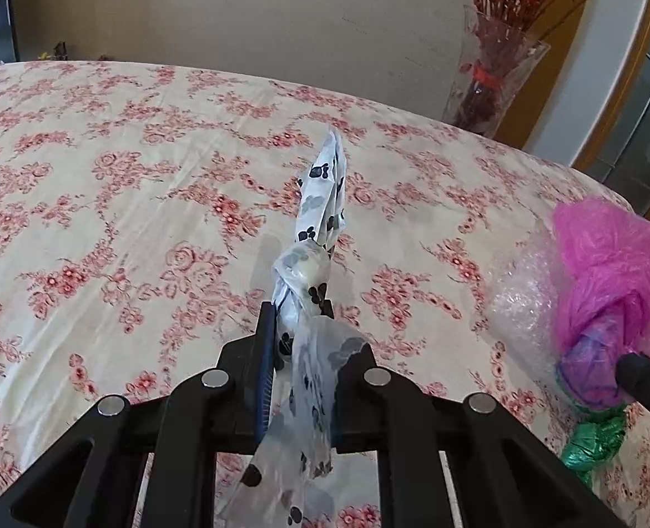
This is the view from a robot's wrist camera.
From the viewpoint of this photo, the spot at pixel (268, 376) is 8.4 centimeters away.
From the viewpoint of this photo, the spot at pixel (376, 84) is 71.6 centimeters away.
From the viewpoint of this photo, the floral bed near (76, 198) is 18.5 centimeters away.
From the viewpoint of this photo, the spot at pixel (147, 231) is 18.4 centimeters away.
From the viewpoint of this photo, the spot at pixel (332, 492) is 12.4 centimeters away.
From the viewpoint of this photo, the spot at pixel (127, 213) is 18.8 centimeters away.
